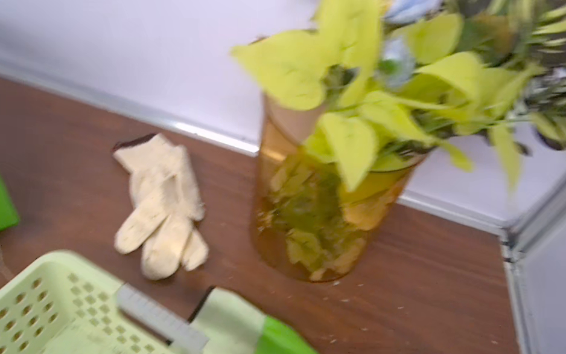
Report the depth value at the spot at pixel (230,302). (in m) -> 0.394
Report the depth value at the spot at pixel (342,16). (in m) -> 0.262
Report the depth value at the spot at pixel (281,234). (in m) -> 0.416
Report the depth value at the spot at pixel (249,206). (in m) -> 0.526
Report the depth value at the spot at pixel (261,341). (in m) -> 0.372
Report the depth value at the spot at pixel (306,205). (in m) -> 0.371
